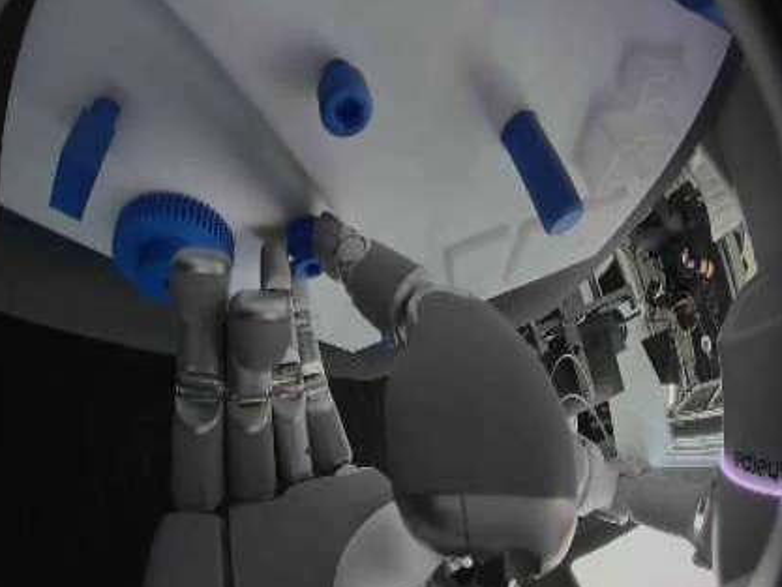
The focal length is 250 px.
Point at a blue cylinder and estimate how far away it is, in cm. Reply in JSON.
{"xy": [345, 105], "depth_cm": 5.6}
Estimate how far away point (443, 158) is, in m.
0.091
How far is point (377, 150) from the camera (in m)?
0.082
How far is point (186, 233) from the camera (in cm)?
9.0
